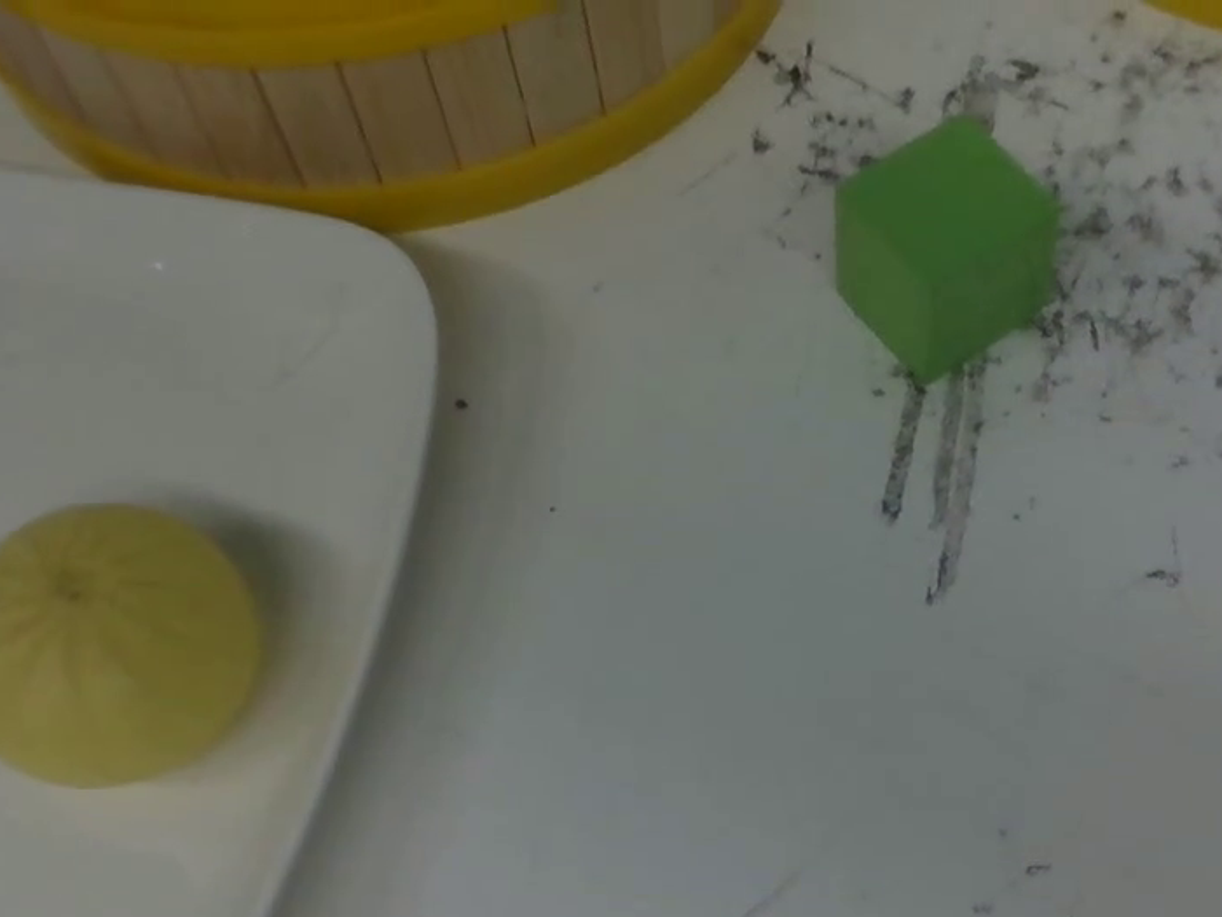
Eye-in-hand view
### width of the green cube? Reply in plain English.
Close to 48 mm.

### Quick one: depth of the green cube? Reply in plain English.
Estimated at 325 mm.

